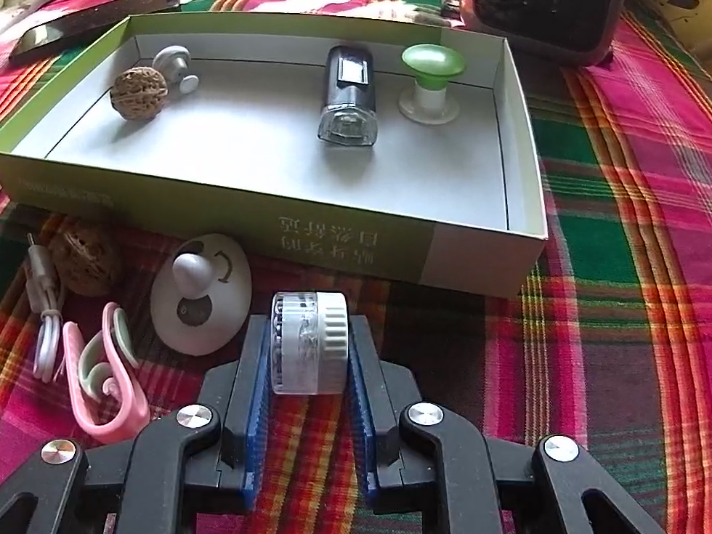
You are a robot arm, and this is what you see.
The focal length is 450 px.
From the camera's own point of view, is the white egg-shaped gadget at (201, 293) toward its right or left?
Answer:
Left
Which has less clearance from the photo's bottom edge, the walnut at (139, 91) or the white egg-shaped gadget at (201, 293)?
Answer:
The white egg-shaped gadget
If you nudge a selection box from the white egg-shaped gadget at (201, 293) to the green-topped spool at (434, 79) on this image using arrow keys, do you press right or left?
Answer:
Right
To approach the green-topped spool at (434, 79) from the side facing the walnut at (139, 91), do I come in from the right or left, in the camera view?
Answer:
Left
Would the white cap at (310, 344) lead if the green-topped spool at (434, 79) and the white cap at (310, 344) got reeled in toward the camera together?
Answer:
Yes
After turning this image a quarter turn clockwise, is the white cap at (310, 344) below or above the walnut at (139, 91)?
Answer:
Below
